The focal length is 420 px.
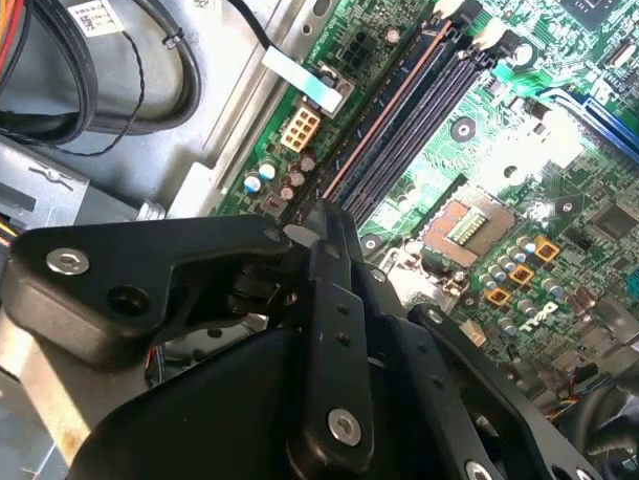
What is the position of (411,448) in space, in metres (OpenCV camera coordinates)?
(0.016, 0.036, 0.072)

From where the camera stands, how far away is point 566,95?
0.585ft

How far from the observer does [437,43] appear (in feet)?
0.48

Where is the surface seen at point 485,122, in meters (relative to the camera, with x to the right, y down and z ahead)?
(0.079, -0.056, 0.197)

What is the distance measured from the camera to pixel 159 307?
0.07 metres

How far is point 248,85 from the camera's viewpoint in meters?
0.20

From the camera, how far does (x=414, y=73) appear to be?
15.3 centimetres

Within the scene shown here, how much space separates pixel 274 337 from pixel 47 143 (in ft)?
0.44

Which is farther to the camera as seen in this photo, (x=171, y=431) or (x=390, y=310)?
(x=390, y=310)

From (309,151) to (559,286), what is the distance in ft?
0.56

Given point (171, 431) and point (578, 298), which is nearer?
point (171, 431)

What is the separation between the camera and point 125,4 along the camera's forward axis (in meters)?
0.18

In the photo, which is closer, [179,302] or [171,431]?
[171,431]

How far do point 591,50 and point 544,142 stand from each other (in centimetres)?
4.2

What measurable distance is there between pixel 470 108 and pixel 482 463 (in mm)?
166

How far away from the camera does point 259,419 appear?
6.6cm

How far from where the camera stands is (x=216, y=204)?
0.22m
